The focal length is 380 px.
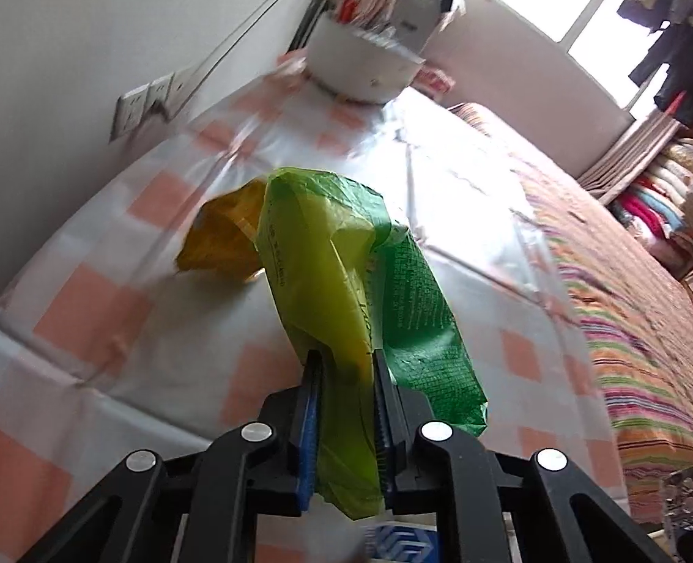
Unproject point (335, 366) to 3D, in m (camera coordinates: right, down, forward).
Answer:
(-0.003, 0.025, 0.108)

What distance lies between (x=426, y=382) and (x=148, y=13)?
0.616 meters

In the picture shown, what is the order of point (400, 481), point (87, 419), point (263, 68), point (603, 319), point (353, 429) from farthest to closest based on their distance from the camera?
point (263, 68), point (603, 319), point (87, 419), point (353, 429), point (400, 481)

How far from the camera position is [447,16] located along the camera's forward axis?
1.538 meters

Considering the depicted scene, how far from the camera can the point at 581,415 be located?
0.322 meters

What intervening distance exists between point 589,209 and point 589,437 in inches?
41.63

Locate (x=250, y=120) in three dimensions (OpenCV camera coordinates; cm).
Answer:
(-10.8, -18.1, 38.6)

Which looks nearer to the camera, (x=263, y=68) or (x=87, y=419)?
(x=87, y=419)

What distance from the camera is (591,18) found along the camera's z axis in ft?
5.768

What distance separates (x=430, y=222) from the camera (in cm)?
42.4

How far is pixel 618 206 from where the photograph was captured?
228.3 cm

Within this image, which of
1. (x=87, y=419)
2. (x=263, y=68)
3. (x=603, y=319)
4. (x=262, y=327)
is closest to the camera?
(x=87, y=419)

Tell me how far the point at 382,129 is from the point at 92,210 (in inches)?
18.20

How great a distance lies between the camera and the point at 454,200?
505 millimetres

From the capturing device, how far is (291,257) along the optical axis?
0.385 feet

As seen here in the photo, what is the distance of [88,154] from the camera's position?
47.6cm

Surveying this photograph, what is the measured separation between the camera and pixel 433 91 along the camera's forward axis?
6.770 ft

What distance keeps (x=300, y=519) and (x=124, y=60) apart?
2.027 feet

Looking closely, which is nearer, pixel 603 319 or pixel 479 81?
pixel 603 319

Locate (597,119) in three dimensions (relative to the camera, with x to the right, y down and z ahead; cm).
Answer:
(195.3, -122.9, 222.8)

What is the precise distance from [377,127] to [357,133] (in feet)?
0.244

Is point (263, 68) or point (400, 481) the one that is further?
point (263, 68)

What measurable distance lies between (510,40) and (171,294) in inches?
107.99
